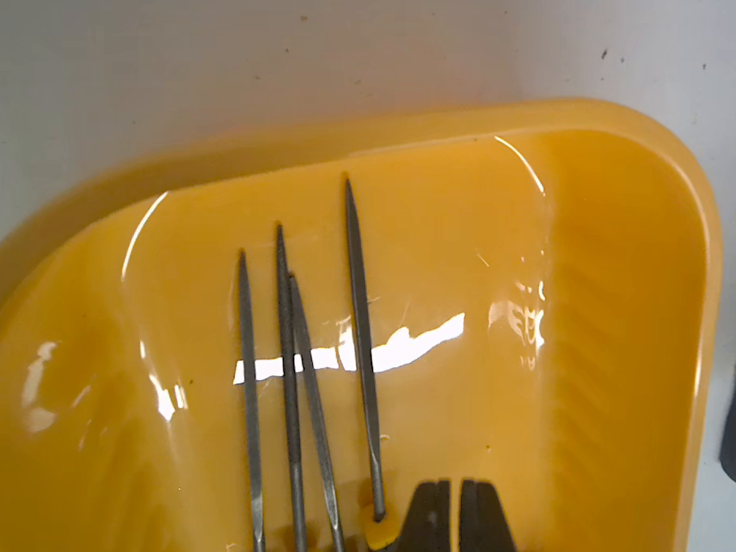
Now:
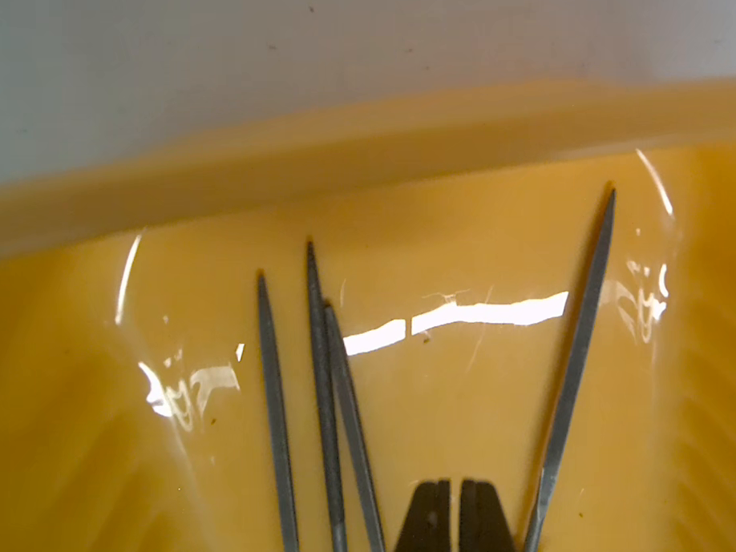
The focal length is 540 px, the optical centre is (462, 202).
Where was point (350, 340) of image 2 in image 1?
[308, 306]
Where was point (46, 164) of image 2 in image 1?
[69, 167]
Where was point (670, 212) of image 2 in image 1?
[542, 192]
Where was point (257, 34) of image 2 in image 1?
[246, 69]
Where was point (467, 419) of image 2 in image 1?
[399, 369]
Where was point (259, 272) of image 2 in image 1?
[240, 251]
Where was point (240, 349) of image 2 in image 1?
[219, 317]
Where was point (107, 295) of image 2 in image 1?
[113, 273]
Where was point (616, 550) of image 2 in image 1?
[516, 477]
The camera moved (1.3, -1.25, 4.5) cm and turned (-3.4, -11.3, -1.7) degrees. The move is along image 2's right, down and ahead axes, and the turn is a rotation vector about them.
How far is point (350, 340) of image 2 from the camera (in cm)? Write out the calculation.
Same point in image 1: (308, 306)
Lens distortion: small, but non-square pixels can throw off triangulation
Depth by eye ~ 13.3 cm
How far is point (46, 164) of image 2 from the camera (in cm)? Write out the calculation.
Same point in image 1: (69, 167)
Lens distortion: small
Corrected for the turn = (69, 167) rotated by (3.4, 11.3, 1.7) degrees = (213, 131)
Disparity in x = 213 - 46 = 167 px
Pixels from centre = 213 - 462 = -249 px
Depth = (focal length * move right - pixels from centre * move ahead) / disparity = (540 * 1.3 - (-249) * 4.5) / 167 = (702 - (-1120.5)) / 167 = 1822.5 / 167 = 10.9 cm
